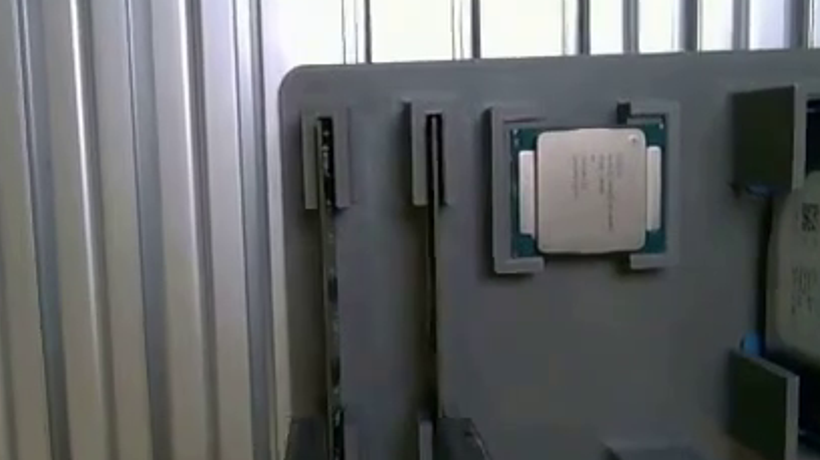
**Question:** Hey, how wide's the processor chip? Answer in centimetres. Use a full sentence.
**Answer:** The real width of the processor chip is roughly 4.4cm.

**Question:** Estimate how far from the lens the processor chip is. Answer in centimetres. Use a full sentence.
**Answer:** The distance between the camera and the processor chip comes out to 27.1cm.

